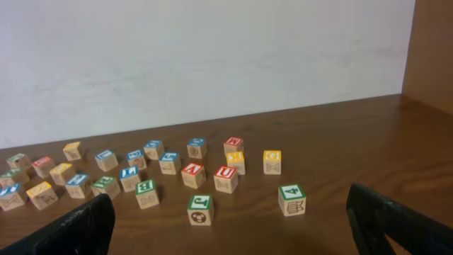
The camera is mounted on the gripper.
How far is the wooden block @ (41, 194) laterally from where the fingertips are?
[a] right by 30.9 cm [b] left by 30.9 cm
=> [b] left by 30.9 cm
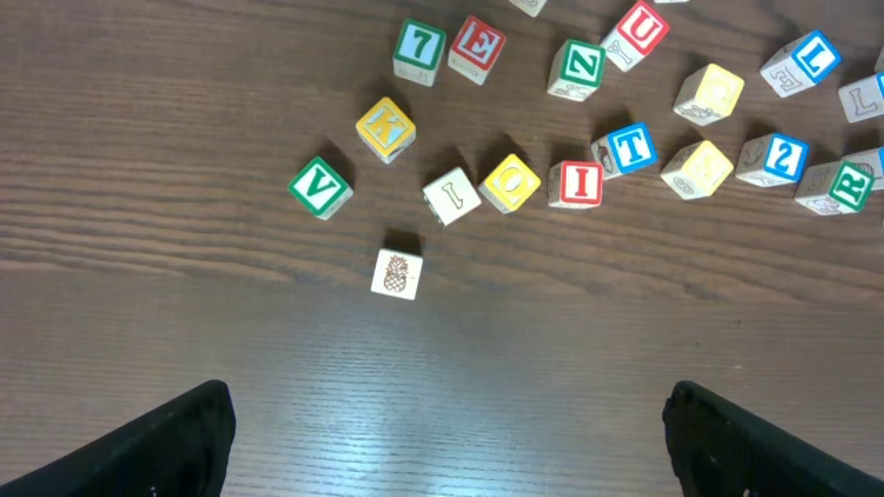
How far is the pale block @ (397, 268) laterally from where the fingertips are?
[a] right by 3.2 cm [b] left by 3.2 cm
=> [b] left by 3.2 cm
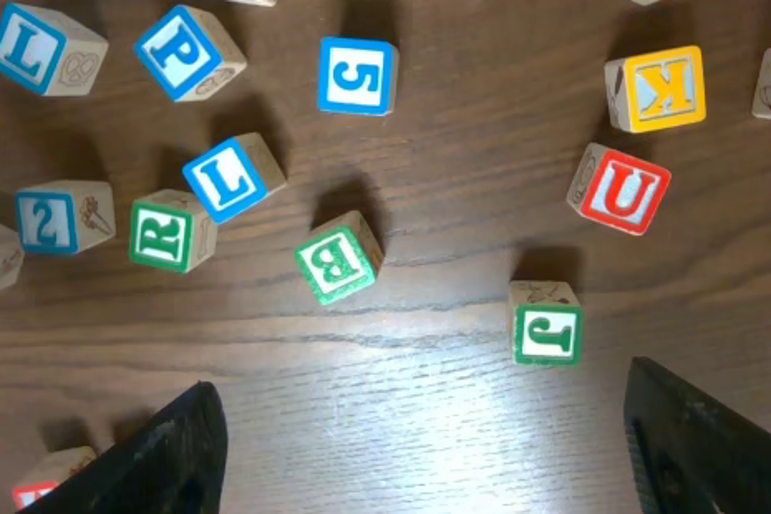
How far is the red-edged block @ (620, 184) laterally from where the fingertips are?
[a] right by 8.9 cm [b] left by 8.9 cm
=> [a] right by 8.9 cm
